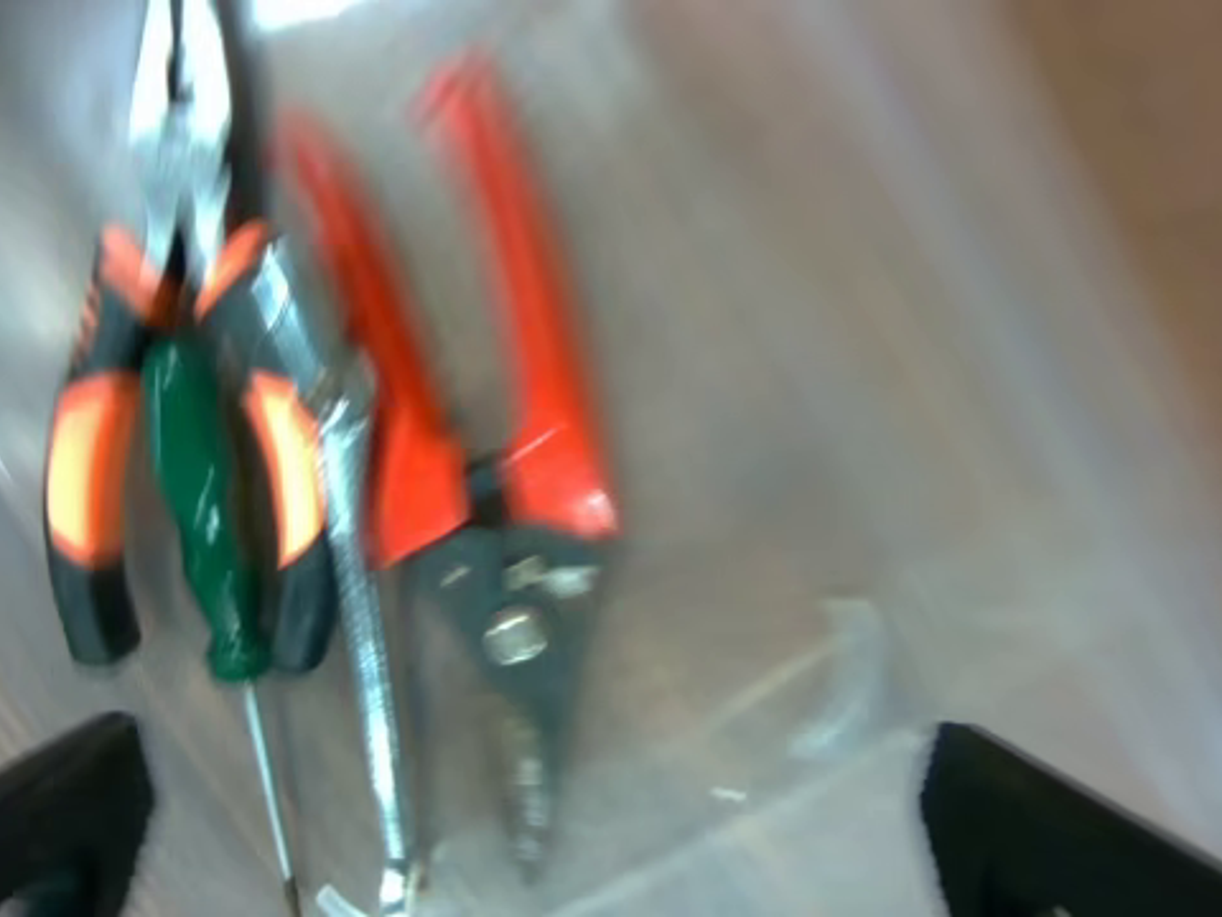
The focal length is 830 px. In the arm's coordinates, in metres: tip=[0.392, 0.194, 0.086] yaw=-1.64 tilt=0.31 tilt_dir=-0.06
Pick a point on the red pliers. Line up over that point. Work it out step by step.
Red pliers: pixel (495, 526)
Going straight down, the gripper lands at: (538, 575)
Gap right in the image ≈ -0.010 m
Gap up in the image ≈ 0.010 m
Image right, in the arm's axes = (cos(yaw), sin(yaw)) = (cos(-1.64), sin(-1.64)) = (-0.069, -0.998)
Image up, in the arm's axes = (-sin(yaw), cos(yaw)) = (0.998, -0.069)
Move = gap right × image right + gap up × image up = -0.010 × (-0.069, -0.998) + 0.010 × (0.998, -0.069) = (0.011, 0.009) m
Target = tip + move = (0.392, 0.194) + (0.011, 0.009) = (0.403, 0.203) m
Length of the move = √(0.011² + 0.009²) = 0.014 m
Already lined up (within 0.02 m)? 0.014 < 0.02, so yes
